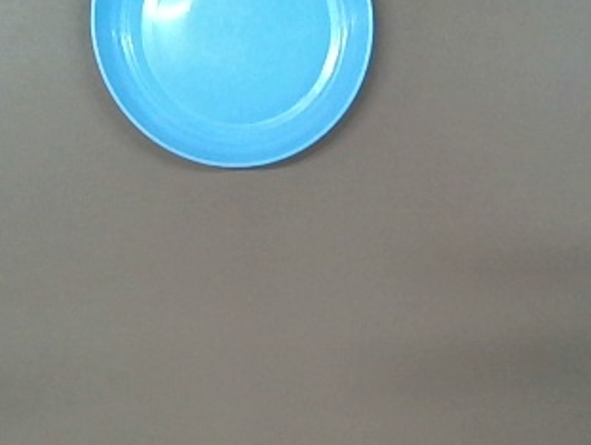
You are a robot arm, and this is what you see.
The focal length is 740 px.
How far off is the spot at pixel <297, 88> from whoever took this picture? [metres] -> Approx. 0.549 meters.
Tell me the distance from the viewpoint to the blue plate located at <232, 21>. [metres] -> Approx. 0.544 meters.
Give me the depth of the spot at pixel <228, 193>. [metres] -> Approx. 0.571 meters.
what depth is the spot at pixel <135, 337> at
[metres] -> Approx. 0.590 meters.
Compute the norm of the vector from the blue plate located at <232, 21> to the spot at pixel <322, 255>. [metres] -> Approx. 0.187 meters.
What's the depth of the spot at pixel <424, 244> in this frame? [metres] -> Approx. 0.576 meters.
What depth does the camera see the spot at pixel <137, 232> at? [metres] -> Approx. 0.576 meters.
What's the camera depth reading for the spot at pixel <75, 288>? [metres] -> Approx. 0.583 meters.
